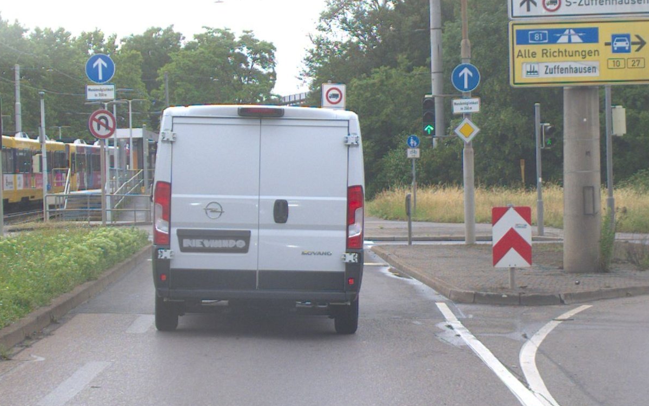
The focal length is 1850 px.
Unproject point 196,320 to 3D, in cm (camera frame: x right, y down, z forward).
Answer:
(-117, 106, 1693)

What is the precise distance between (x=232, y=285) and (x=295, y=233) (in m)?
0.74

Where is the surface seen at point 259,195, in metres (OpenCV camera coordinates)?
(-0.59, -0.07, 16.98)

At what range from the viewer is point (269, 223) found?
16974 mm

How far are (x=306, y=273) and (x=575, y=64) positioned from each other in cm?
1232

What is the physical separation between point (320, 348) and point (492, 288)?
7.01 metres

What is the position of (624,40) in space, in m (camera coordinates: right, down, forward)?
(4.57, -2.46, 28.33)

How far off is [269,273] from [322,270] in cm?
48

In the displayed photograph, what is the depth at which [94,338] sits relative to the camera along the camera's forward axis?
55.3 feet

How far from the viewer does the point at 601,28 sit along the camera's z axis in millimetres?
28314

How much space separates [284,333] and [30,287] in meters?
2.80

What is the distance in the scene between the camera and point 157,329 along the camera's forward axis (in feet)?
58.4

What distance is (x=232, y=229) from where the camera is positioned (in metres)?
17.0

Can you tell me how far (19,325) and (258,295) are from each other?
2182 millimetres

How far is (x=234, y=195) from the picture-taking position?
55.6 feet

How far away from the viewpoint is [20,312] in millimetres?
17008

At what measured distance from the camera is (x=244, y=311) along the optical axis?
17.9m

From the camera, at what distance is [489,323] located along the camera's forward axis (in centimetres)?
1931
